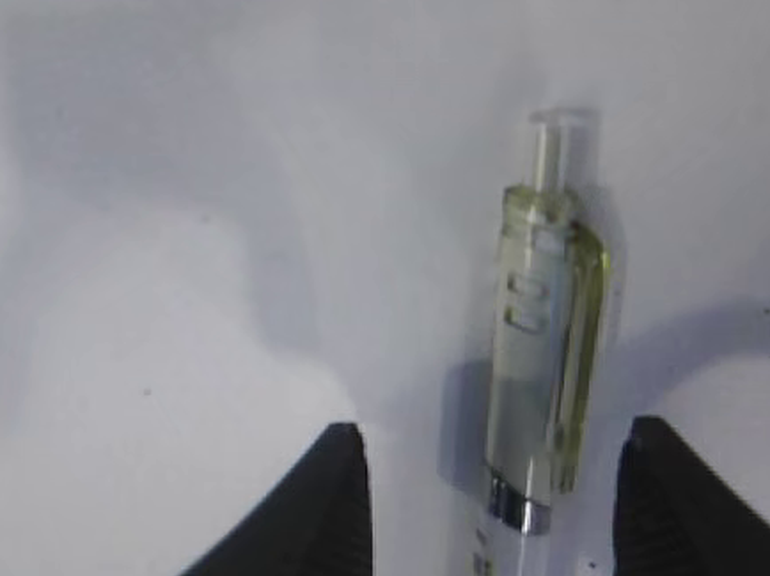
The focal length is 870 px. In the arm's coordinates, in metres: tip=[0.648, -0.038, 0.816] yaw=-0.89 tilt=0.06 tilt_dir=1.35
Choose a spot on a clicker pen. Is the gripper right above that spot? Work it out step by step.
Clicker pen: pixel (533, 458)
Spot straight below the gripper: (489, 412)
Error right in the picture ~ 0.007 m
Error up in the picture ~ -0.007 m
Picture right, in the arm's axes = (cos(yaw), sin(yaw)) = (cos(-0.89), sin(-0.89)) = (0.629, -0.777)
Picture up, in the arm's axes = (-sin(yaw), cos(yaw)) = (0.777, 0.629)
Move = error right * picture right + error up * picture up = 0.007 * (0.629, -0.777) + (-0.007) * (0.777, 0.629) = (-0.001, -0.010) m
Goal = tip + move = (0.648, -0.038) + (-0.001, -0.010) = (0.647, -0.048) m
Length of the move = sqrt((-0.001)**2 + (-0.010)**2) = 0.010 m
Lined up (within 0.02 m)? 0.010 < 0.02, so yes
